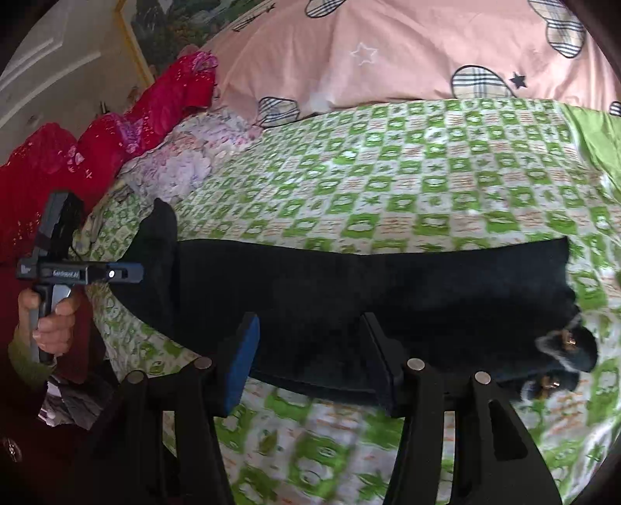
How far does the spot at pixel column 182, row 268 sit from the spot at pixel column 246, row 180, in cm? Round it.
26 cm
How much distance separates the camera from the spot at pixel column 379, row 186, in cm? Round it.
31 cm
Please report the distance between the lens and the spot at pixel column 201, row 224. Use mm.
438 mm
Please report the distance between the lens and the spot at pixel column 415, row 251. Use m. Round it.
0.21 m
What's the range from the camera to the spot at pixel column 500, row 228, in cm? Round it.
18 cm
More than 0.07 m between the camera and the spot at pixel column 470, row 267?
yep
